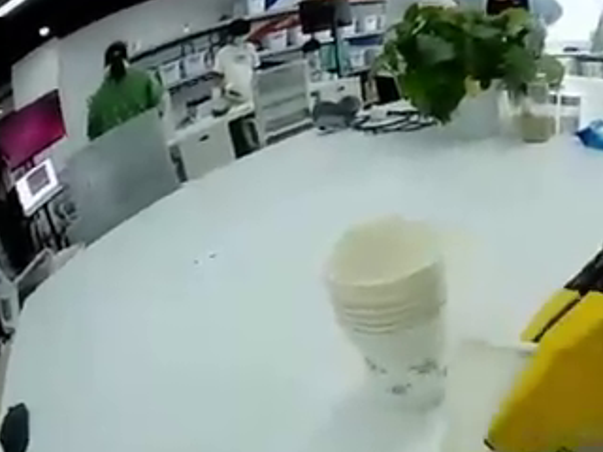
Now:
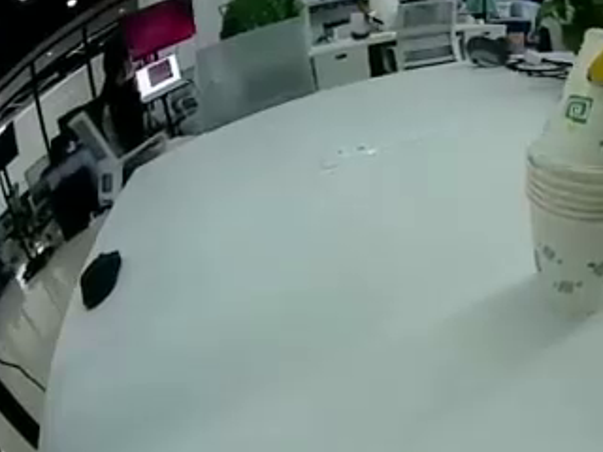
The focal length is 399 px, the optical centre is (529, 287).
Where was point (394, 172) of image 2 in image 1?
[246, 276]
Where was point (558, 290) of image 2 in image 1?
[393, 394]
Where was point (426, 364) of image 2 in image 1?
out of view
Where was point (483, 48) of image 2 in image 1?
[328, 112]
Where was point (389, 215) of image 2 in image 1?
[244, 329]
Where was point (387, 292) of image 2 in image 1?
[251, 416]
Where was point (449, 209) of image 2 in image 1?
[297, 311]
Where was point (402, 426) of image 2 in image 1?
out of view
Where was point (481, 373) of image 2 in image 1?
out of view
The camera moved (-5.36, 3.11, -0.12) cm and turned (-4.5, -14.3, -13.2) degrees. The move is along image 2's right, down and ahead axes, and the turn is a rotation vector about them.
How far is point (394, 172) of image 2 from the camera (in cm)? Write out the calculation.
In image 1: (246, 276)
Lens distortion: too large to triangulate
Depth by eye: about 46.3 cm
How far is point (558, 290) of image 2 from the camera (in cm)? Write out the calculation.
In image 1: (393, 394)
Lens distortion: too large to triangulate
Depth by eye: about 27.2 cm
